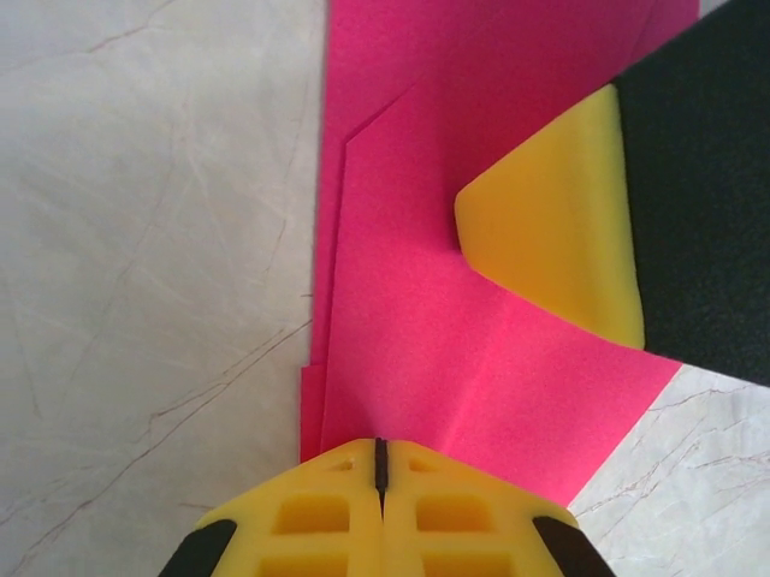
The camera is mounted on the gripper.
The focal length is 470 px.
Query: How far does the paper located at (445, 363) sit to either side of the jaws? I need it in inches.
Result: right 0.5
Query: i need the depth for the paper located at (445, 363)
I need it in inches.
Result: 3.9
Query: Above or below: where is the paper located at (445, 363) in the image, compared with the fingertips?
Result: above
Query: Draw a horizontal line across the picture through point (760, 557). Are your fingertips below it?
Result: no
